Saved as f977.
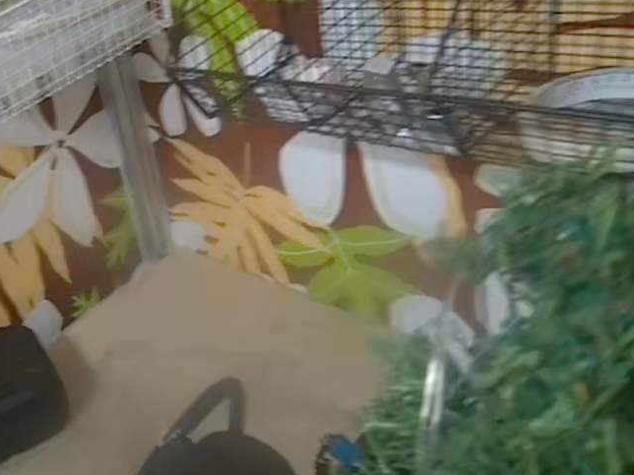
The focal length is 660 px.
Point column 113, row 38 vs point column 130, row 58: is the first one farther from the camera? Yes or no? No.
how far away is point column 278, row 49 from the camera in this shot In camera coordinates, point column 278, row 49 has a depth of 68.5 cm.
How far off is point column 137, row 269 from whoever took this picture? Point column 137, row 269 appears at a camera distance of 96.1 cm.
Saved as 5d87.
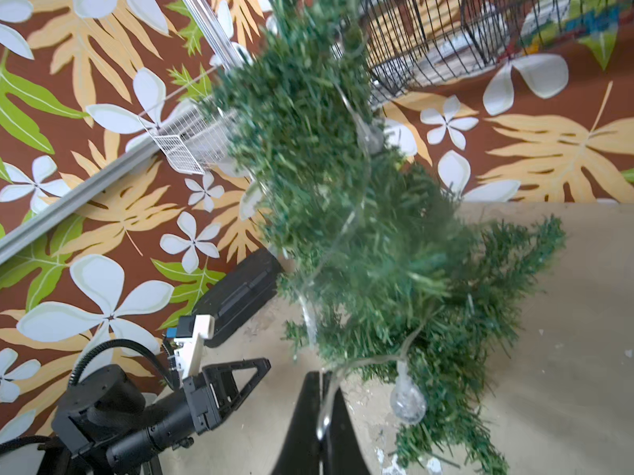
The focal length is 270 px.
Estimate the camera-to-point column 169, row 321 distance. The estimated depth of point column 169, row 321 from the camera is 68.2 cm.
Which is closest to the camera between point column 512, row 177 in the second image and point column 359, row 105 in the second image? Of point column 512, row 177 in the second image and point column 359, row 105 in the second image, the camera is closer to point column 359, row 105 in the second image.
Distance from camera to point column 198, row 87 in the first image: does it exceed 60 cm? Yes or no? Yes.
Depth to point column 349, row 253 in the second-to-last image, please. The estimated depth of point column 349, row 253 in the second-to-last image from the camera is 76.5 cm.
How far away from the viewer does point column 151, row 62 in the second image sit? Seen from the camera, point column 151, row 62 in the second image lies at a depth of 60.6 cm.
